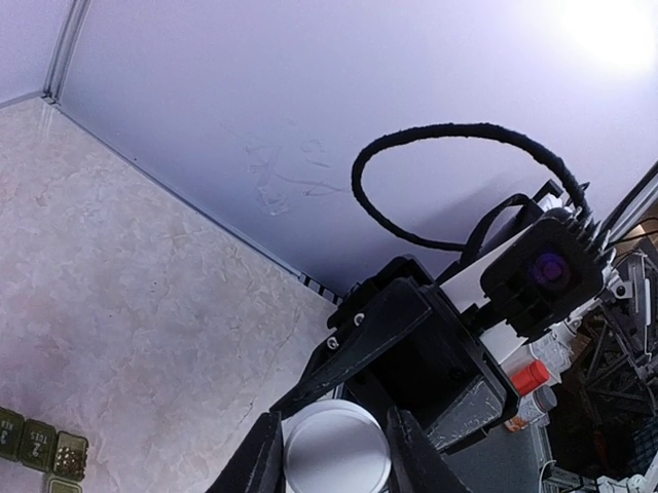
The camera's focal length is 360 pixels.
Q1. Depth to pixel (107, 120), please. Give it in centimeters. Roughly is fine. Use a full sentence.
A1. Looking through the camera, pixel (107, 120) is about 58 centimetres away.

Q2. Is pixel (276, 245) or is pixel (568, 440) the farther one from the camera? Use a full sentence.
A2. Of pixel (276, 245) and pixel (568, 440), the more distant from the viewpoint is pixel (568, 440).

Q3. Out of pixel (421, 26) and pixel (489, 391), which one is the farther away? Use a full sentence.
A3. Of pixel (421, 26) and pixel (489, 391), the one farther from the camera is pixel (421, 26).

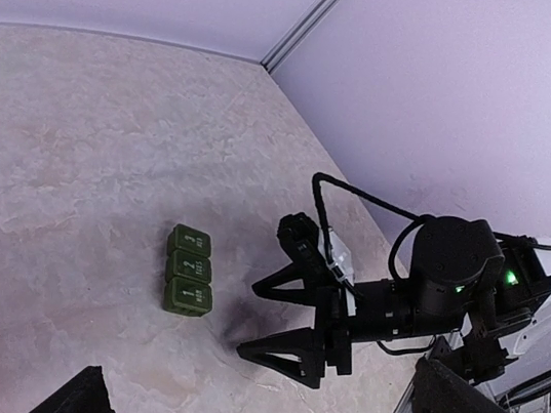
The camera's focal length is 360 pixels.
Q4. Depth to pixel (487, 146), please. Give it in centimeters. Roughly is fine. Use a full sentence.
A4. Looking through the camera, pixel (487, 146) is about 65 centimetres away.

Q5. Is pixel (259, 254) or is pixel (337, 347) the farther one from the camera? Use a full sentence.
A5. Of pixel (259, 254) and pixel (337, 347), the more distant from the viewpoint is pixel (259, 254).

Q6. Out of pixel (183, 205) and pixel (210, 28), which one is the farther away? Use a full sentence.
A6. Of pixel (183, 205) and pixel (210, 28), the one farther from the camera is pixel (210, 28).

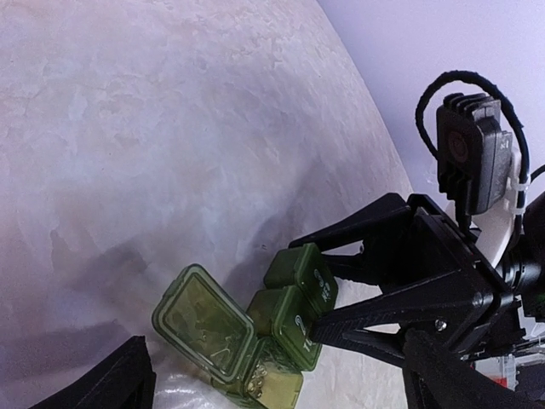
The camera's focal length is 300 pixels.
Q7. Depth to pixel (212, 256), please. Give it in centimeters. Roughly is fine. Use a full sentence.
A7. Looking through the camera, pixel (212, 256) is about 14 centimetres away.

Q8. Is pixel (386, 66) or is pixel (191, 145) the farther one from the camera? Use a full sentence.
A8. Of pixel (386, 66) and pixel (191, 145), the more distant from the viewpoint is pixel (386, 66).

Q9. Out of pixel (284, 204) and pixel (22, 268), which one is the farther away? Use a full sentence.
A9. Of pixel (284, 204) and pixel (22, 268), the one farther from the camera is pixel (284, 204).

